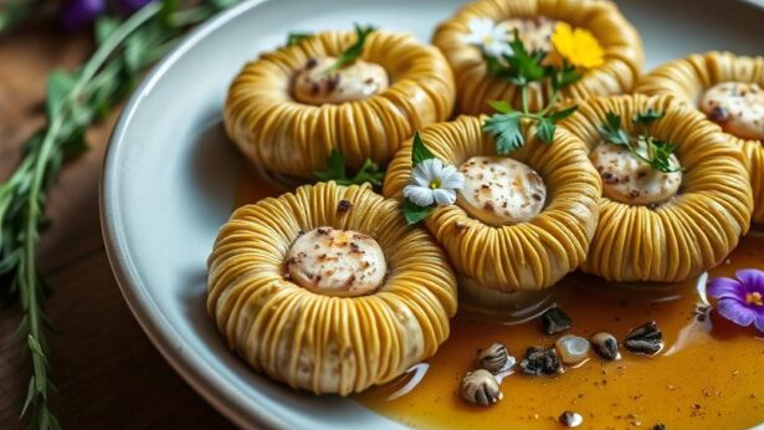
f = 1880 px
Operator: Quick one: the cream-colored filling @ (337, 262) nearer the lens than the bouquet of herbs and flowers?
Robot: Yep
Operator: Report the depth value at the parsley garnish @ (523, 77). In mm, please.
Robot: 510
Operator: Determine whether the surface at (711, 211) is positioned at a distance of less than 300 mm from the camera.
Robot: Nope
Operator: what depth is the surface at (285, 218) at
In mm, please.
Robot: 475
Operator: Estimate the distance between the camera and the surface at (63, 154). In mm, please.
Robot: 559
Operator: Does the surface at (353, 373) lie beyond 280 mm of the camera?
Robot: Yep
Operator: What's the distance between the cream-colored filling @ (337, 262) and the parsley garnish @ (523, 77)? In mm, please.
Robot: 86
